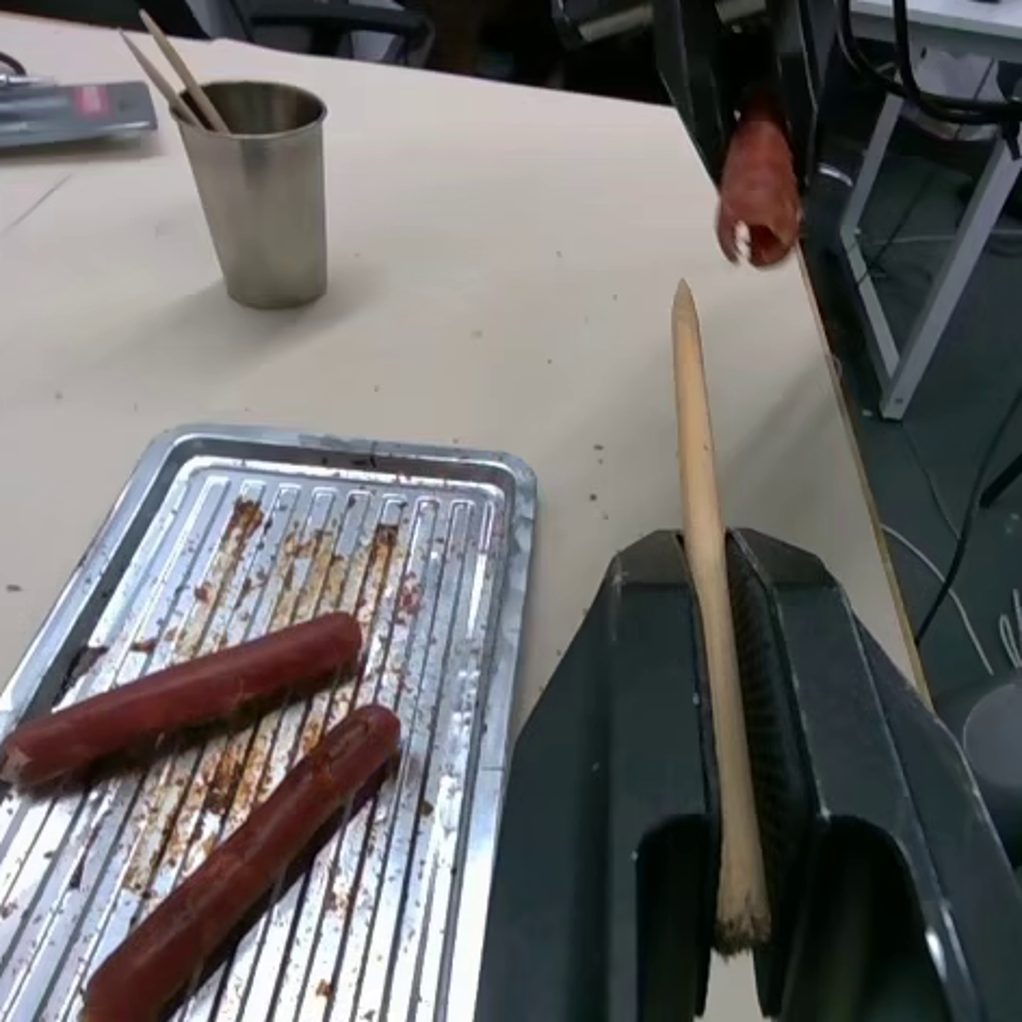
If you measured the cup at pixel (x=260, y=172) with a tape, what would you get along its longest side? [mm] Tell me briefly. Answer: Looks like 100mm.
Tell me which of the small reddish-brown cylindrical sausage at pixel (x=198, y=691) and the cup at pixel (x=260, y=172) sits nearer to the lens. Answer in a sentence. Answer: The small reddish-brown cylindrical sausage is closest.
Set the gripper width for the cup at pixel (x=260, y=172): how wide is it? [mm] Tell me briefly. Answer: Somewhere near 51mm.
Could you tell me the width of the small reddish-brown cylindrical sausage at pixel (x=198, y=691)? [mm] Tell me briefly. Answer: 17mm, roughly.
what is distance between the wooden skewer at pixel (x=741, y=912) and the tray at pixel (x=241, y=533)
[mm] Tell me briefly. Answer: Looks like 277mm.
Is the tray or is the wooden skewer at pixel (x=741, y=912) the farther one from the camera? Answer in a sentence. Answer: I'd go with the tray.
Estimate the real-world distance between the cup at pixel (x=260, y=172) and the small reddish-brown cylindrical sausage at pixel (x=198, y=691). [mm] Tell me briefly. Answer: Somewhere around 233mm.
